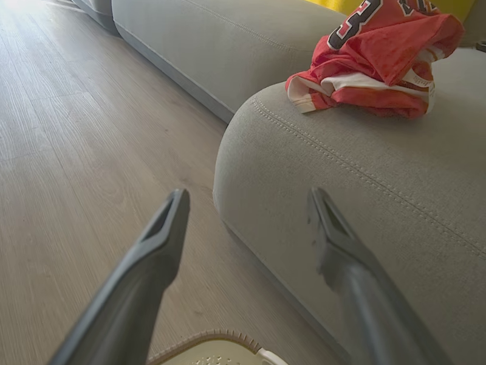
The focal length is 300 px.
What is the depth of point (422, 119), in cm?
39.0
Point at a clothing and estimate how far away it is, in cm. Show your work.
Location: (379, 61)
Edge pixels: (336, 29), (431, 108)
Apparent size = √((431 - 336)² + (108 - 29)²) = 124 px
Physical size ≈ 15.5 cm
Distance = focal length × physical size / apparent size = 300 × 15.5 / 124 = 37.5 cm
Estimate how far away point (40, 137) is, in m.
0.818
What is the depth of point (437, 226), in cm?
29.1
